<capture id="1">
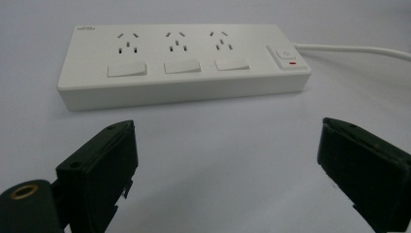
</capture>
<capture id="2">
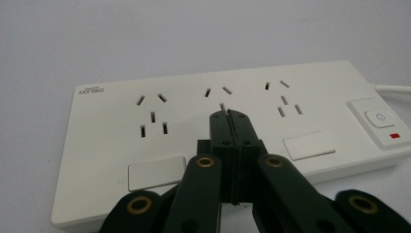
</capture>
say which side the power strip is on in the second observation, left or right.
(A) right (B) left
(A)
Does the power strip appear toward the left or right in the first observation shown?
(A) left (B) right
(A)
